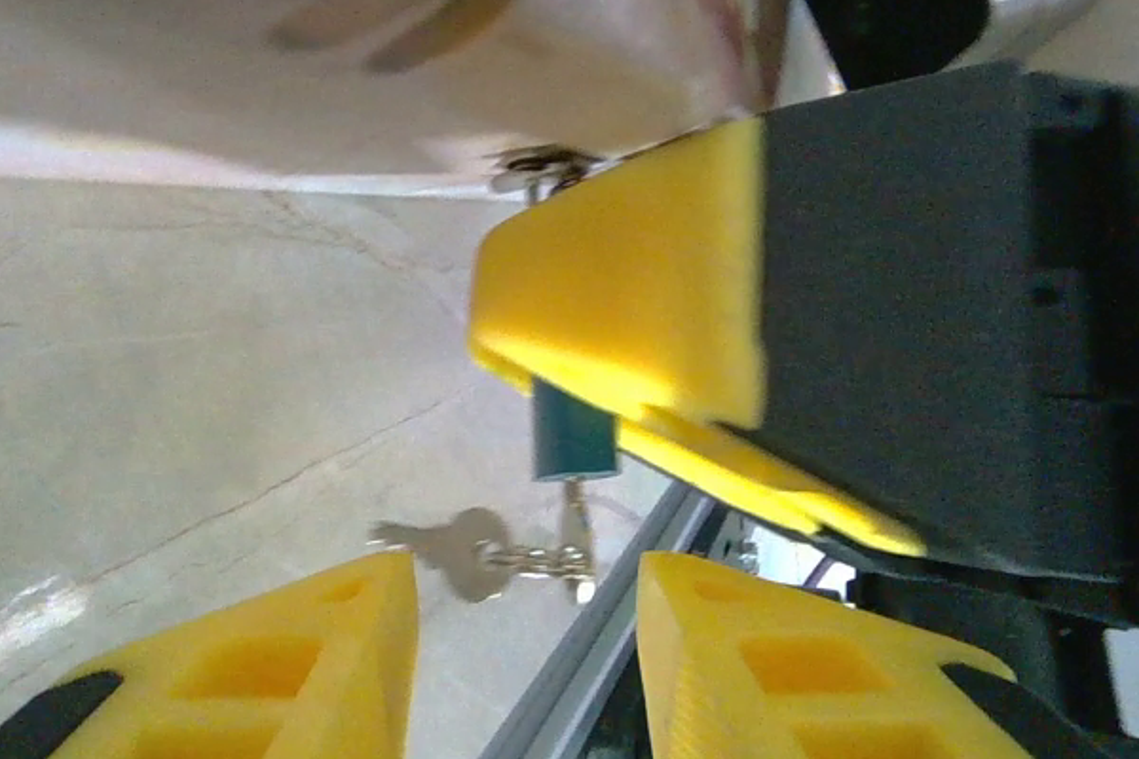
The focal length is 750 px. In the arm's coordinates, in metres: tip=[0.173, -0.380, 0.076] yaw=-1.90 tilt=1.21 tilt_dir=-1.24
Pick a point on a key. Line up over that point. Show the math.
Key: pixel (454, 547)
Going straight down, the gripper lands at: (192, 559)
Gap right in the picture ≈ 0.077 m
Gap up in the picture ≈ -0.009 m
Picture right, in the arm's axes = (cos(yaw), sin(yaw)) = (cos(-1.90), sin(-1.90)) = (-0.323, -0.946)
Picture up, in the arm's axes = (-sin(yaw), cos(yaw)) = (0.946, -0.323)
Move = gap right × picture right + gap up × picture up = 0.077 × (-0.323, -0.946) + (-0.009) × (0.946, -0.323) = (-0.033, -0.070) m
Target = tip + move = (0.173, -0.380) + (-0.033, -0.070) = (0.140, -0.450) m
Length of the move = √((-0.033)² + (-0.070)²) = 0.077 m
Lined up before moving (within 0.02 m)? 0.077 ≥ 0.02, so no
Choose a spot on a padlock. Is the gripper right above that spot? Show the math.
Padlock: pixel (570, 427)
Going straight down, the gripper lands at: (192, 559)
Gap right in the picture ≈ 0.007 m
Gap up in the picture ≈ 0.020 m
Picture right, in the arm's axes = (cos(yaw), sin(yaw)) = (cos(-1.90), sin(-1.90)) = (-0.323, -0.946)
Picture up, in the arm's axes = (-sin(yaw), cos(yaw)) = (0.946, -0.323)
Move = gap right × picture right + gap up × picture up = 0.007 × (-0.323, -0.946) + 0.020 × (0.946, -0.323) = (0.017, -0.013) m
Target = tip + move = (0.173, -0.380) + (0.017, -0.013) = (0.190, -0.393) m
Length of the move = √(0.017² + (-0.013)²) = 0.021 m
Lined up (within 0.02 m)? 0.021 ≥ 0.02, so no
